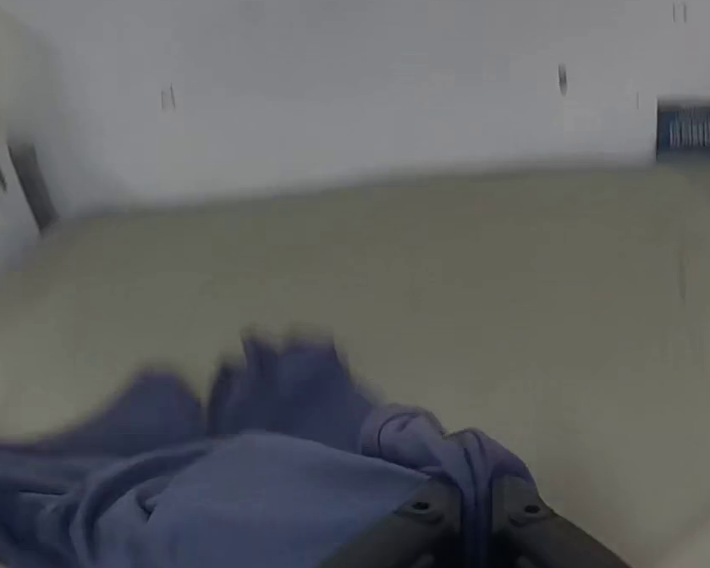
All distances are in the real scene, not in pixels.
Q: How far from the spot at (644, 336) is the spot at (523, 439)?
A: 19.1 centimetres.
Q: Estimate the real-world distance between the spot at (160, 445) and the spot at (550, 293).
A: 47.7 centimetres.
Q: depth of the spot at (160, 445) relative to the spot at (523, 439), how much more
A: 7.3 centimetres.
